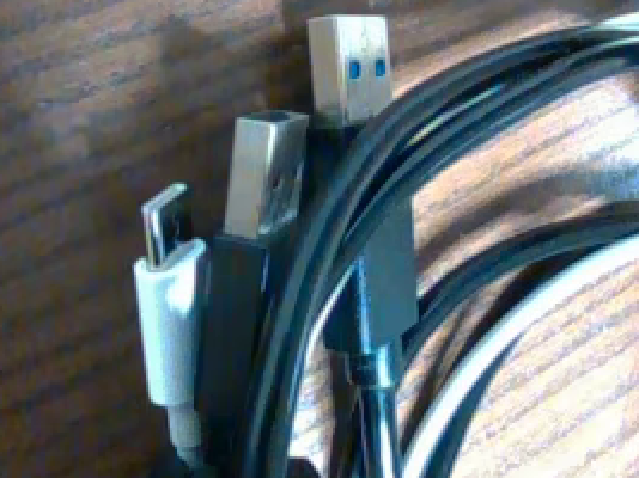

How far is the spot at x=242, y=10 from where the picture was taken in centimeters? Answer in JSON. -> {"value_cm": 9.0}
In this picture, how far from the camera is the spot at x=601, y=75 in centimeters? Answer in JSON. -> {"value_cm": 11.2}
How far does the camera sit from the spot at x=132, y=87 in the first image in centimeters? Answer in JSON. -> {"value_cm": 8.4}
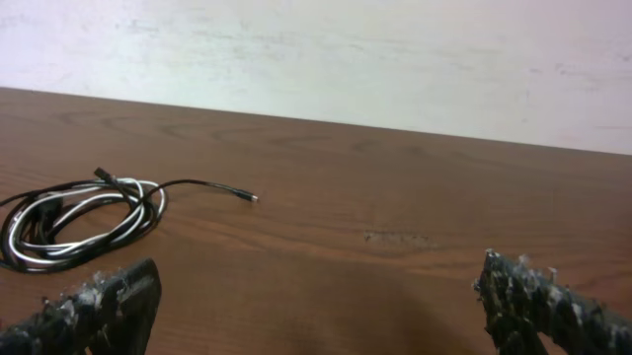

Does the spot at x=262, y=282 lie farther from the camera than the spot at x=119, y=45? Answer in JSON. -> {"value": false}
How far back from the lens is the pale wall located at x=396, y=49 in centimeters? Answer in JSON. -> {"value_cm": 52.1}
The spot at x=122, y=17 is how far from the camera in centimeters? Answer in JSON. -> {"value_cm": 54.9}
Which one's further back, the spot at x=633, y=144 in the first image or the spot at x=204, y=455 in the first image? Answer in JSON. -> {"value": "spot at x=633, y=144 in the first image"}
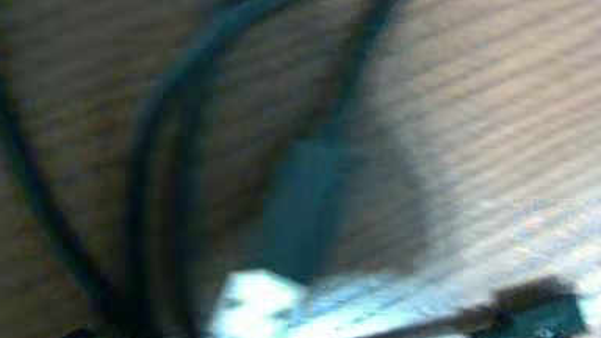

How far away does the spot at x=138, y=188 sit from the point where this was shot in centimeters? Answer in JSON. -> {"value_cm": 9.5}
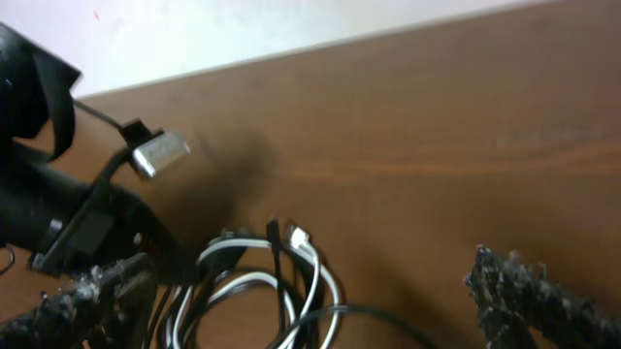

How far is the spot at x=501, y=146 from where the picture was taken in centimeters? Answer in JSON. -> {"value_cm": 27.2}
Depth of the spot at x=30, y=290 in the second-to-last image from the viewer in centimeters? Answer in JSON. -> {"value_cm": 9.2}
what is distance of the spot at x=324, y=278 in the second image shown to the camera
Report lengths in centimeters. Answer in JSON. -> {"value_cm": 30.0}
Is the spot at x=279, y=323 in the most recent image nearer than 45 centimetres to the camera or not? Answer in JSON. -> {"value": true}
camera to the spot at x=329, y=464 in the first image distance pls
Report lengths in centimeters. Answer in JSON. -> {"value_cm": 10.5}
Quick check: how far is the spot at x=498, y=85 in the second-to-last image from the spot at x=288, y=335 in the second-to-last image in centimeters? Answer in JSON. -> {"value_cm": 7.3}
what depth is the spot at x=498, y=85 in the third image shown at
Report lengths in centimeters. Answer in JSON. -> {"value_cm": 11.5}
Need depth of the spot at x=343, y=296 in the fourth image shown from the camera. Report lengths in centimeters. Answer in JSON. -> {"value_cm": 22.4}
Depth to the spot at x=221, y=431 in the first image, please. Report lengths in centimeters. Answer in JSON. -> {"value_cm": 8.2}
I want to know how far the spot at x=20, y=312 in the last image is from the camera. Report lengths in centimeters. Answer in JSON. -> {"value_cm": 32.0}
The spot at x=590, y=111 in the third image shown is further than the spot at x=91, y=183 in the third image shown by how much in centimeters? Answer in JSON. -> {"value_cm": 3.2}
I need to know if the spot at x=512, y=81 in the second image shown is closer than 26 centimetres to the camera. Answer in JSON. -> {"value": false}
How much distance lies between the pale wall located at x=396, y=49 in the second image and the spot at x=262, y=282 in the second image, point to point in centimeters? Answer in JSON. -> {"value_cm": 42.2}
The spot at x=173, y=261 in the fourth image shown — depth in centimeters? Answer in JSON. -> {"value_cm": 25.9}
